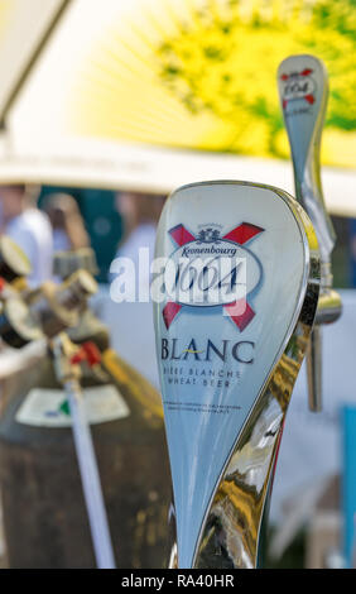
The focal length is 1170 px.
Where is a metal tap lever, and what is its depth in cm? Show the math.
Location: (308, 188)
Edge pixels: (303, 54), (321, 406)
Span in the image = sqrt((321 - 303)^2 + (406 - 54)^2) = 352 px
Real span ≈ 29.0 cm
Distance from the camera = focal length * real span / span in the image = 1170 * 29.0 / 352 = 96.4 cm
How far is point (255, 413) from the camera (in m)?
0.864
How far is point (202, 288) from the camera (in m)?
0.881
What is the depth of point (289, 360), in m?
0.865
